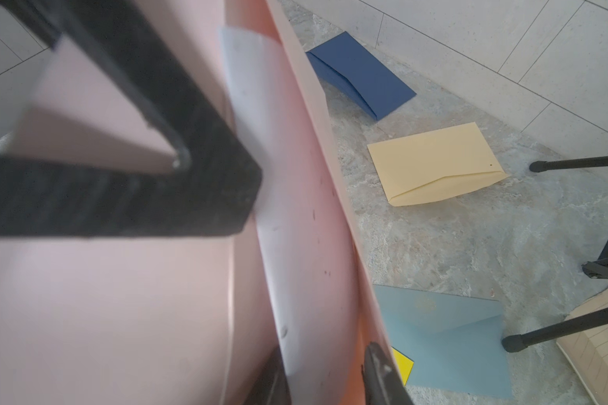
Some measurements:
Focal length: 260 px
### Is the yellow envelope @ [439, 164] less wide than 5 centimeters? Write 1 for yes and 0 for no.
0

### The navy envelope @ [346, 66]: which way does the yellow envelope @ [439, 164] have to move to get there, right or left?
left

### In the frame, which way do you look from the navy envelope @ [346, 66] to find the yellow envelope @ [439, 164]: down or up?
down

